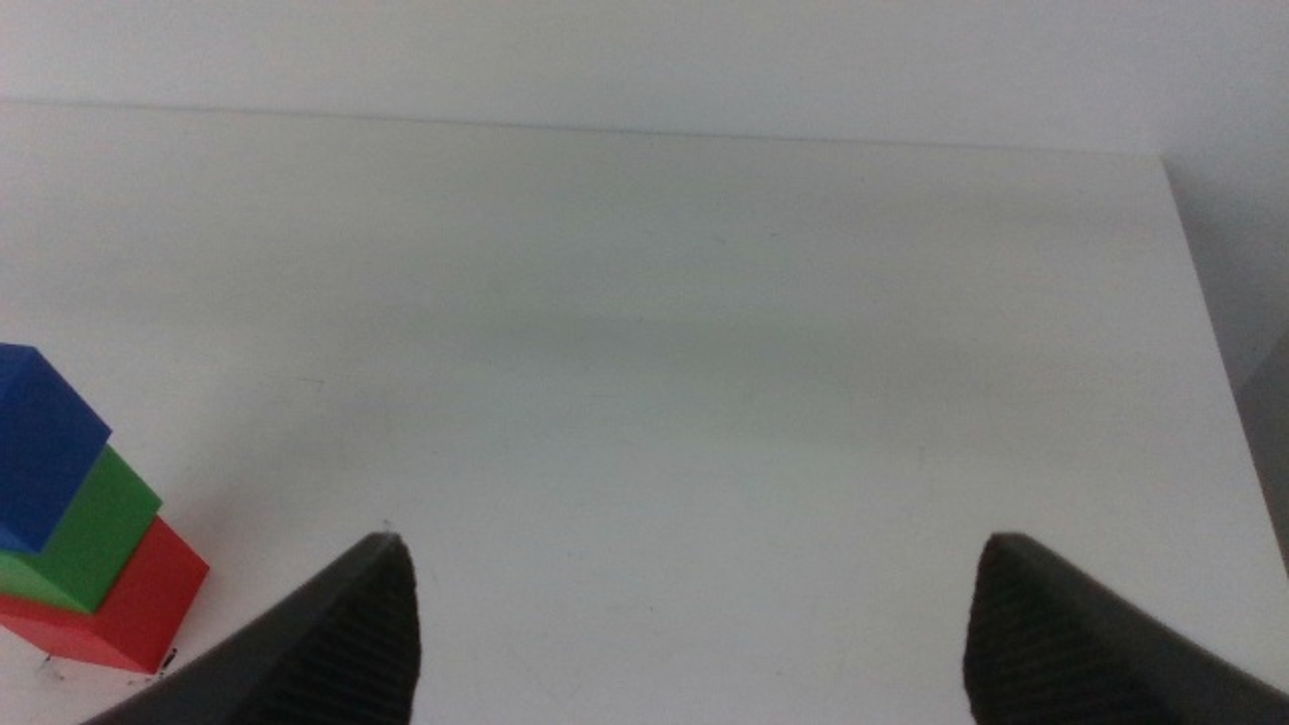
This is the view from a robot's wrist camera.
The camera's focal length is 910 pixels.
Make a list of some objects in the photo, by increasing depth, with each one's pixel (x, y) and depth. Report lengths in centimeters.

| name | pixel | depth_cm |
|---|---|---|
| green block | [111, 510] | 34.2 |
| red block | [135, 625] | 36.4 |

